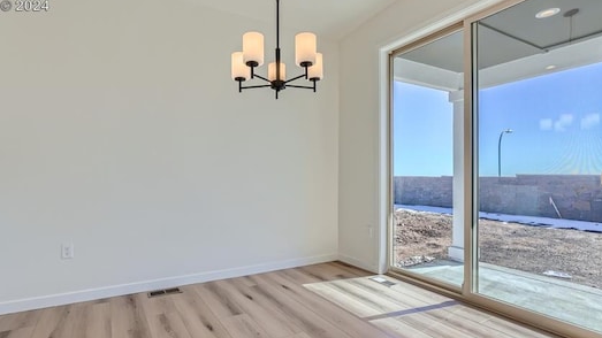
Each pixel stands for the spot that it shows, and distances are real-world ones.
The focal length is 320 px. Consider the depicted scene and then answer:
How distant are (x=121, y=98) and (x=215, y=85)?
0.90 m

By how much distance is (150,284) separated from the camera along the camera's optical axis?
2.84 metres

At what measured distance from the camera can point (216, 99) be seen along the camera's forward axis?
3238 millimetres

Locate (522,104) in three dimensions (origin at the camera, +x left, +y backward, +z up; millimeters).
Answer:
(-1647, -2557, 484)

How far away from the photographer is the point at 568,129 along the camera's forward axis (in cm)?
232

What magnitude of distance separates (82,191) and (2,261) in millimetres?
760

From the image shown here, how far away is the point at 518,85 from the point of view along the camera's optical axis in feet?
8.52

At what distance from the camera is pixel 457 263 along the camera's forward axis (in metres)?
3.05

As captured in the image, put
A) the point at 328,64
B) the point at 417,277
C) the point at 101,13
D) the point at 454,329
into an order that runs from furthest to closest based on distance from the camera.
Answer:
the point at 328,64 > the point at 417,277 > the point at 101,13 > the point at 454,329

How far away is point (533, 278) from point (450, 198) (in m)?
0.86

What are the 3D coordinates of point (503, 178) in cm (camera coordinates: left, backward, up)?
(-158, -265, -8)

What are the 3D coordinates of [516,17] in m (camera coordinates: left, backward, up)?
(-1.63, -2.62, 1.15)

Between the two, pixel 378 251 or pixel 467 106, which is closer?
pixel 467 106

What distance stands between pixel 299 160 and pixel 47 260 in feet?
8.53

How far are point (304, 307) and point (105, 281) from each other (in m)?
1.76

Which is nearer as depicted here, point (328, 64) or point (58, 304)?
point (58, 304)

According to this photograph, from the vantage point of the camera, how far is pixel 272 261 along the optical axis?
11.6ft

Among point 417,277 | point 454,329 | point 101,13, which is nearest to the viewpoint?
point 454,329

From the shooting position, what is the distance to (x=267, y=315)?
239 cm

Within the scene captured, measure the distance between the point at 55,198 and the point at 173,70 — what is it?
5.01ft

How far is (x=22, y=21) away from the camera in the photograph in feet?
7.91

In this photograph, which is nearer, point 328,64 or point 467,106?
point 467,106

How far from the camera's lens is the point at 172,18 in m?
3.03
